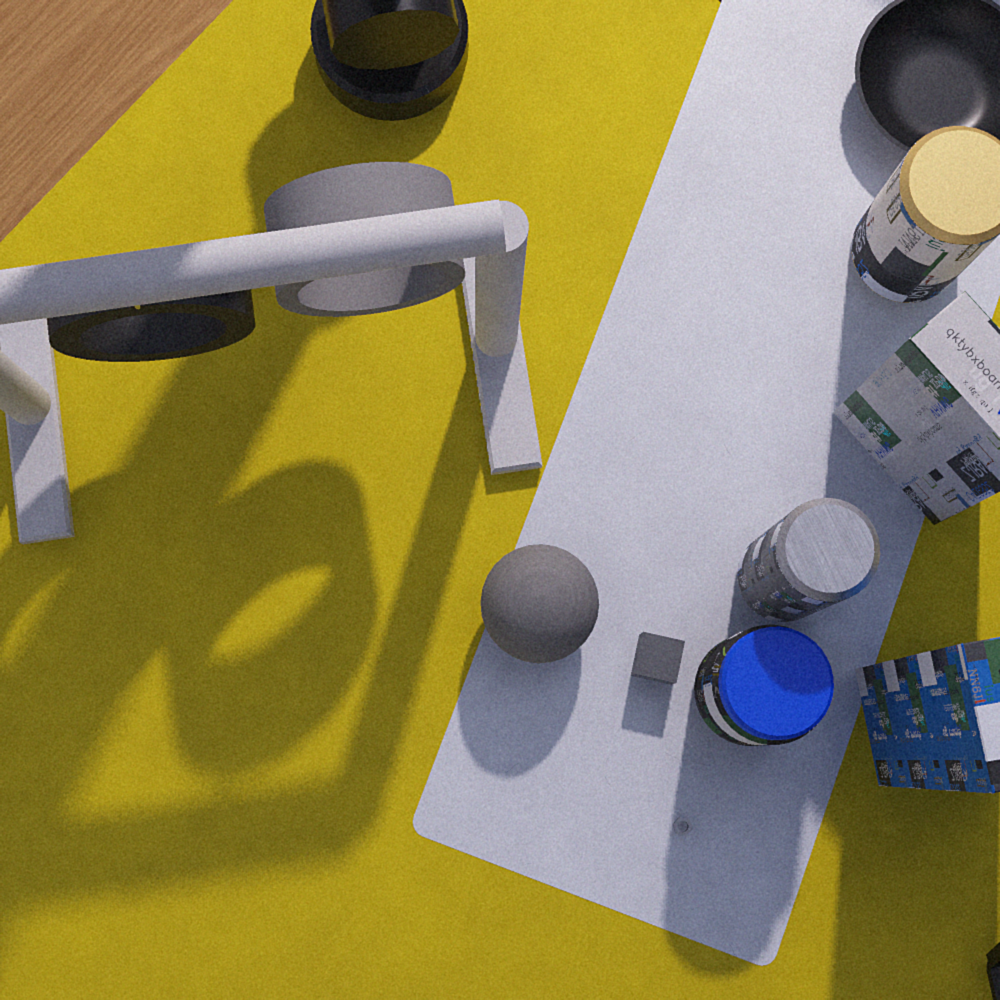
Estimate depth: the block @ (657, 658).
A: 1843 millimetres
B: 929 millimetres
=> B: 929 millimetres
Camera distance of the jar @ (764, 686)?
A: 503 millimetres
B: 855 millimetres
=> B: 855 millimetres
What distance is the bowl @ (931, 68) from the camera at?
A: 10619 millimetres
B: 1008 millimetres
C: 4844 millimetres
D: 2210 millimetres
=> B: 1008 millimetres
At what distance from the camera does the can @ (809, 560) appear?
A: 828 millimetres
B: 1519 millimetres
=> A: 828 millimetres
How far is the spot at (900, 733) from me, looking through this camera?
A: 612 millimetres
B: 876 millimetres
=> B: 876 millimetres
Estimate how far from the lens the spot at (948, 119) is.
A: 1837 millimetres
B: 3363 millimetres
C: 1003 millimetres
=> C: 1003 millimetres
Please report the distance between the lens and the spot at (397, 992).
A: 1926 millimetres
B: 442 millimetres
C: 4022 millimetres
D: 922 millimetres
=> D: 922 millimetres
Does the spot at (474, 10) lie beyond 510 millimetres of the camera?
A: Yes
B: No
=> A: Yes
